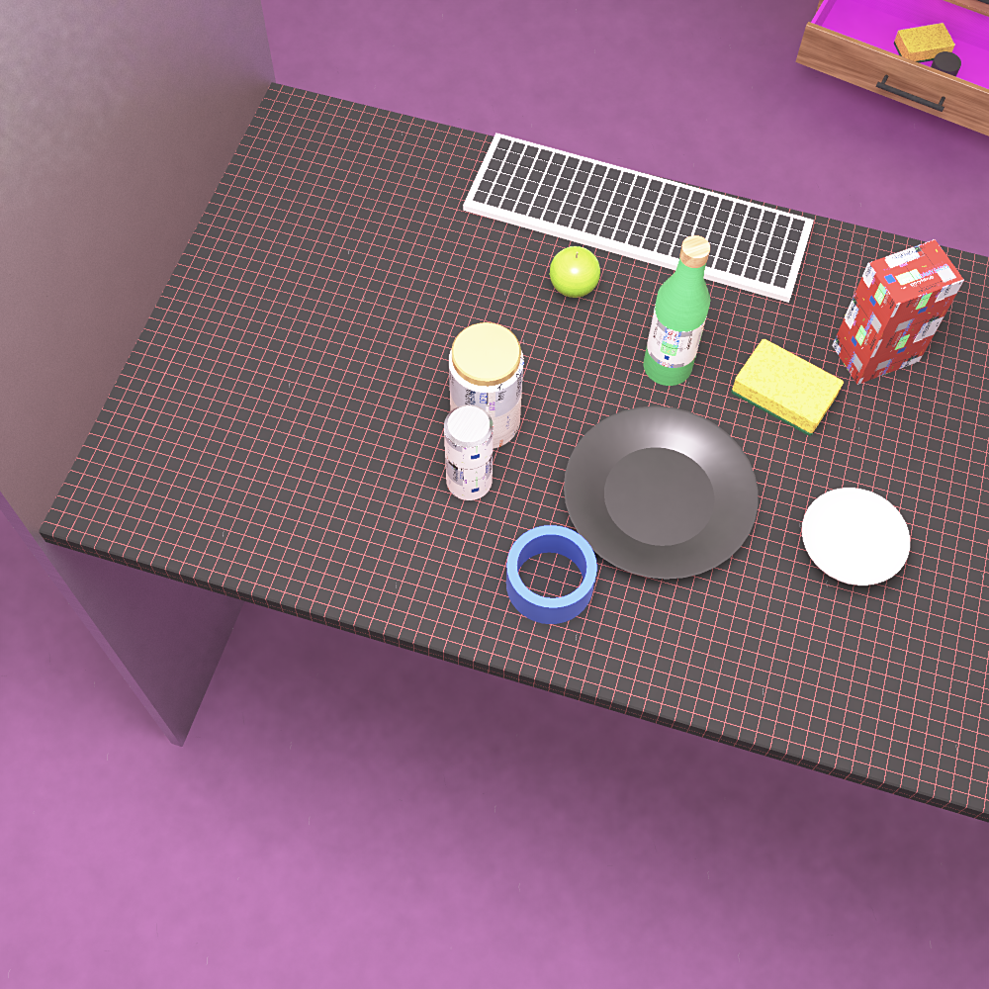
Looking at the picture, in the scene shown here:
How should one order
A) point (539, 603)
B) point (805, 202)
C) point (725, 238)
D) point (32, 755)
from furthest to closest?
1. point (805, 202)
2. point (32, 755)
3. point (725, 238)
4. point (539, 603)

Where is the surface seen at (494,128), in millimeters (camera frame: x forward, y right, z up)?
(2858, -1, 803)

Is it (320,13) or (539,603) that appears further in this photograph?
(320,13)

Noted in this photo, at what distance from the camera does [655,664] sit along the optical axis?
141.8cm

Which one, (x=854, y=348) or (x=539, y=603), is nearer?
(x=539, y=603)

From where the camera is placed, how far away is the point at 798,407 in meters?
1.530

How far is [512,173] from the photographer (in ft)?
5.601

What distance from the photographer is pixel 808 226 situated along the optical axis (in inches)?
65.97

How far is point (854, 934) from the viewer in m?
2.094

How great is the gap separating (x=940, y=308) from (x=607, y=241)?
418 millimetres

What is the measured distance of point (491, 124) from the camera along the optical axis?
2.863 meters

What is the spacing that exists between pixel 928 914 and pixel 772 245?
1.147 m

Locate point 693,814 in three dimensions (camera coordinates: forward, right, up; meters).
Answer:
(2.178, 0.333, -0.535)

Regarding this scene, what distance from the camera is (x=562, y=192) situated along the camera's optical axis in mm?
1693

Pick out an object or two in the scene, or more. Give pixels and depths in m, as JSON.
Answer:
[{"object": "bottle", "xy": [678, 316], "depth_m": 1.455}, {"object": "sponge", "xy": [786, 387], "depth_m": 1.542}]

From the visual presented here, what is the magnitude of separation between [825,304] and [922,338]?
0.466 ft

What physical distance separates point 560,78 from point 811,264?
143.7 cm

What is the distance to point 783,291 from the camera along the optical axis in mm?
1629
